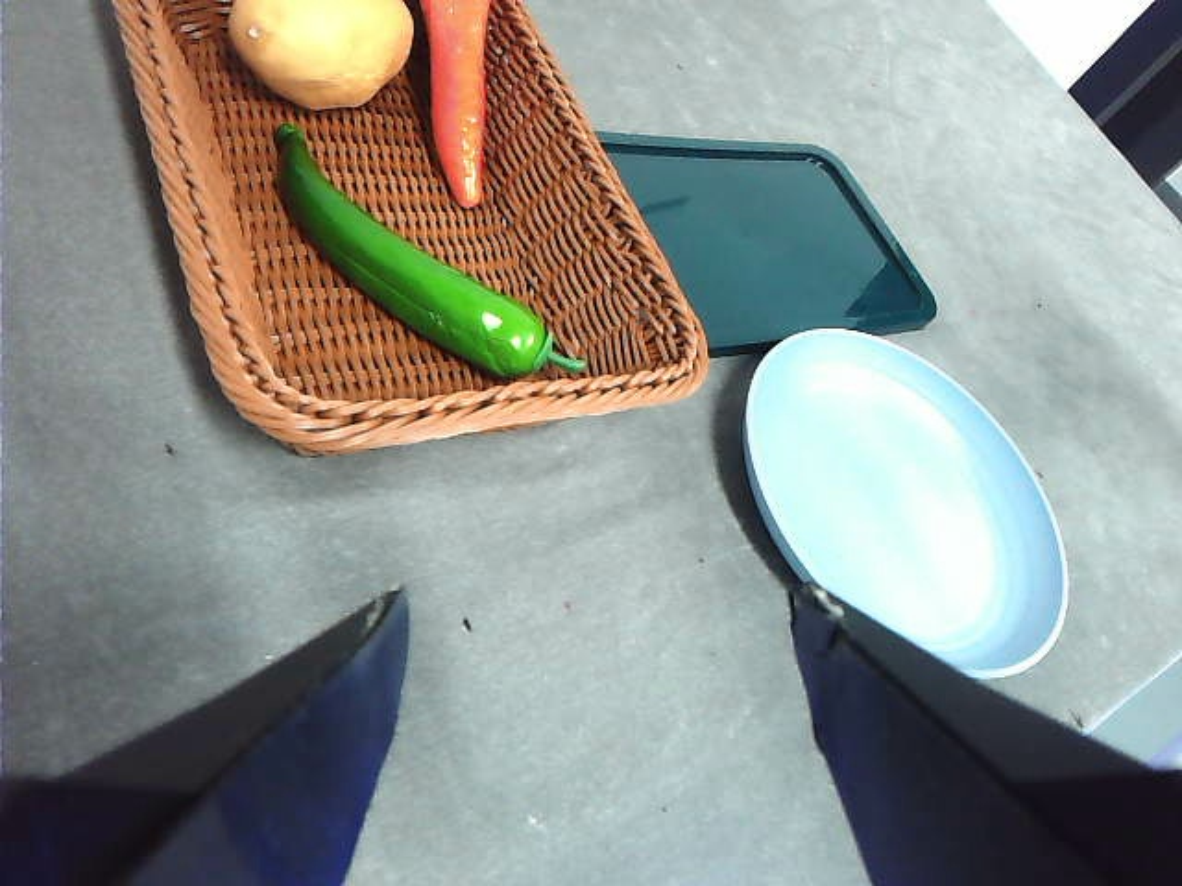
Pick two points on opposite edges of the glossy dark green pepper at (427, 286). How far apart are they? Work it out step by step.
Real size ≈ 14.0 cm
Edge pixels: (279, 171), (537, 372)
Apparent size = sqrt((537 - 279)^2 + (372 - 171)^2) = 327 px
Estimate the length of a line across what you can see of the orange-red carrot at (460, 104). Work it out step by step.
Real size ≈ 2.7 cm
Edge pixels: (431, 104), (486, 104)
Apparent size = 486 - 431 = 55 px
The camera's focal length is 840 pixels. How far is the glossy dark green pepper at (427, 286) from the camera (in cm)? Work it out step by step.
Depth = focal length * real size / apparent size = 840 * 14.0 / 327 = 36.0 cm
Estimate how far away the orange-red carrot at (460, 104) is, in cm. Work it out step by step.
Depth = focal length * real size / apparent size = 840 * 2.7 / 55 = 41.2 cm
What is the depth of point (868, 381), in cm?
48.7
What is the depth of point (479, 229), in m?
0.41
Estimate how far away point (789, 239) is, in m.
0.54
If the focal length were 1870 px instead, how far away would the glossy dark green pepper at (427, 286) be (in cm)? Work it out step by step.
Depth = focal length * real size / apparent size = 1870 * 14.0 / 327 = 80.1 cm
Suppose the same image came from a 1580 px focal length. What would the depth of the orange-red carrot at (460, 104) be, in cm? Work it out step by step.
Depth = focal length * real size / apparent size = 1580 * 2.7 / 55 = 77.6 cm
